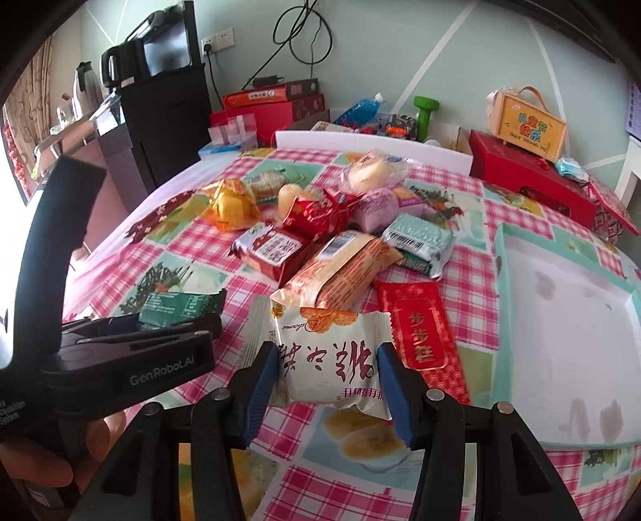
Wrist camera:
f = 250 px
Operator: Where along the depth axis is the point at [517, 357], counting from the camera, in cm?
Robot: About 15.2 cm.
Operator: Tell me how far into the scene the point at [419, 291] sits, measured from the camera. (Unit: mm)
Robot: Somewhere near 193 mm.
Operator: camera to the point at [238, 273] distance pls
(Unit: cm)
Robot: I'd say 23.3 cm.
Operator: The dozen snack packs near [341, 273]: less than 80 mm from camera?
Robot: No.
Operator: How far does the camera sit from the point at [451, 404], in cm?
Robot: Somewhere near 6.8 cm.
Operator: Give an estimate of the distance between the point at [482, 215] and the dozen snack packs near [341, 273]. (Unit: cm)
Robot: It comes to 24.1 cm.
